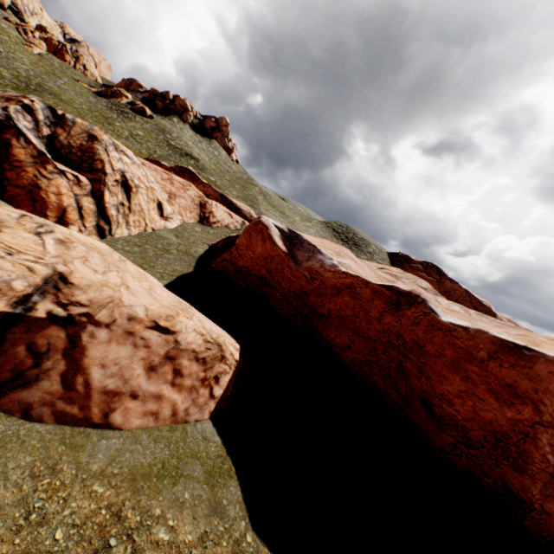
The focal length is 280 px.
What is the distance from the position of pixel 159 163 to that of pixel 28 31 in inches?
1761

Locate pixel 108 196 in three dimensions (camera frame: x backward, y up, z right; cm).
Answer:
(-1834, 536, -1115)

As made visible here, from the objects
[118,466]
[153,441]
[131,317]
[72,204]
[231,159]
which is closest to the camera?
[118,466]

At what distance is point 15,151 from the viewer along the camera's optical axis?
14.8m

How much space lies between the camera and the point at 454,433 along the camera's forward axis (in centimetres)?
1312

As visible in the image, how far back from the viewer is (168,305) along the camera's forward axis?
11.9 meters

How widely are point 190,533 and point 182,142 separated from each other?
6054 cm

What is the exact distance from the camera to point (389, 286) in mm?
14094

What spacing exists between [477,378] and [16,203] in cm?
2405

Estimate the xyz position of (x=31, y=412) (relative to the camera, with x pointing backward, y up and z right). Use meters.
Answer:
(-8.03, -3.93, -7.12)

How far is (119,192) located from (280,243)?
11976 millimetres

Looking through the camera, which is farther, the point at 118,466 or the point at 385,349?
the point at 385,349

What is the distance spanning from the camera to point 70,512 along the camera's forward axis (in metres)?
6.76

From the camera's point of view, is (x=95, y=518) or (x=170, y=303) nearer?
(x=95, y=518)

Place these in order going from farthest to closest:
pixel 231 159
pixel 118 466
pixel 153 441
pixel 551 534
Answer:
1. pixel 231 159
2. pixel 551 534
3. pixel 153 441
4. pixel 118 466

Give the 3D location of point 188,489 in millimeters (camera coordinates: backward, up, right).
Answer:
(-8297, -6365, -2658)

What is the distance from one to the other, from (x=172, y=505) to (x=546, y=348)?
1628cm

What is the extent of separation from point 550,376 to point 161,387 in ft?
47.3

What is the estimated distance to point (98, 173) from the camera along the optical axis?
59.0 feet

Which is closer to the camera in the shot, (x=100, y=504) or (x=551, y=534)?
(x=100, y=504)

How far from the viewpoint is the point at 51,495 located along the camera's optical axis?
6855 millimetres

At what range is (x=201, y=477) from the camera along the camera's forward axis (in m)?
8.73

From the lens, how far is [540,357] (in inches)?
415
